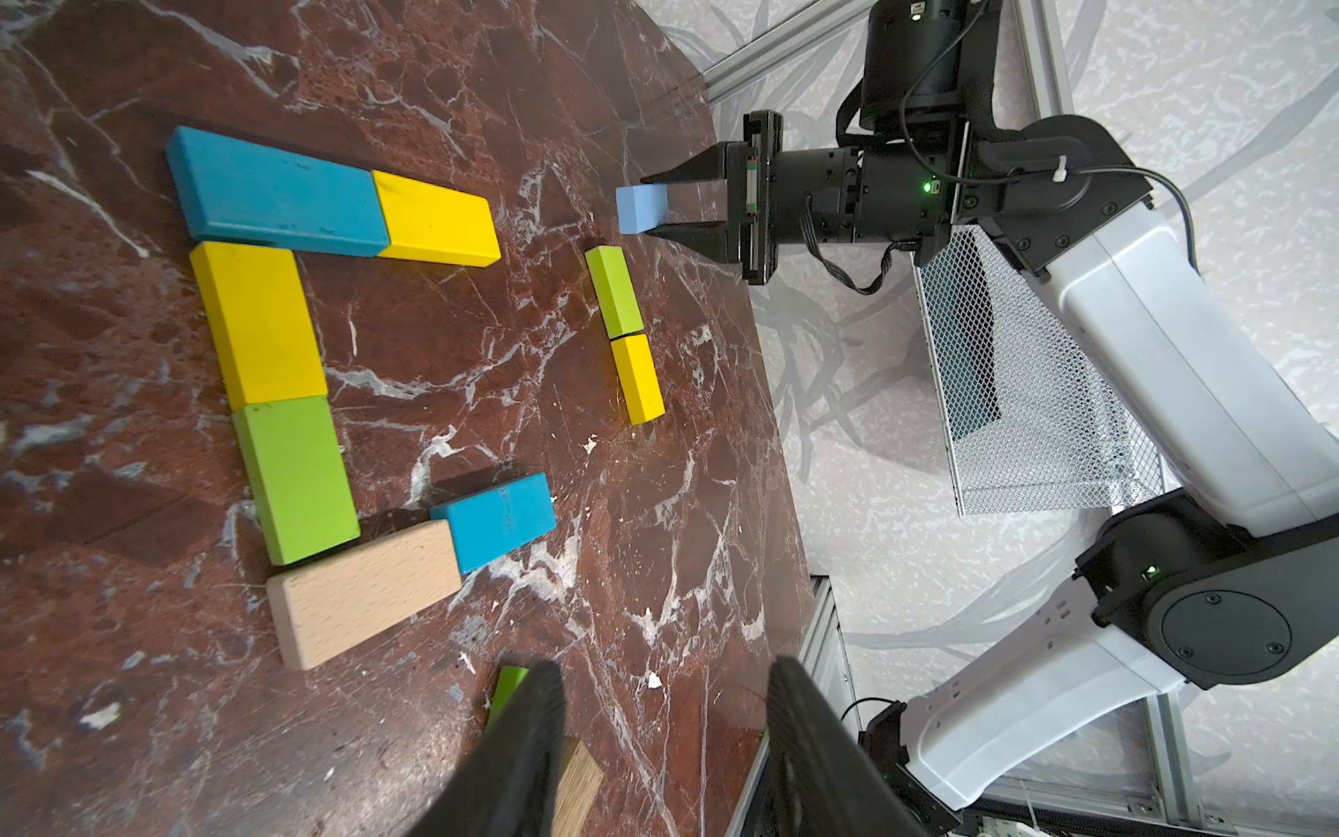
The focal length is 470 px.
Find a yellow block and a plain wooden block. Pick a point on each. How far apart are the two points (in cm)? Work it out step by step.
Yellow block: at (439, 222), depth ≈ 22.1 cm
Plain wooden block: at (337, 600), depth ≈ 16.1 cm
Offset across the image ≈ 14.5 cm
Depth offset = 22.1 − 16.1 = 6.0 cm
Distance = √(offset across the image² + depth offset²) = √(14.5² + 6.0²) = 15.7 cm
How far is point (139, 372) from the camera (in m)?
0.139
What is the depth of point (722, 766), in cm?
38.4
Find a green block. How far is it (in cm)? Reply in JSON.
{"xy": [286, 431], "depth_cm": 15.8}
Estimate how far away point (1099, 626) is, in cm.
30.4
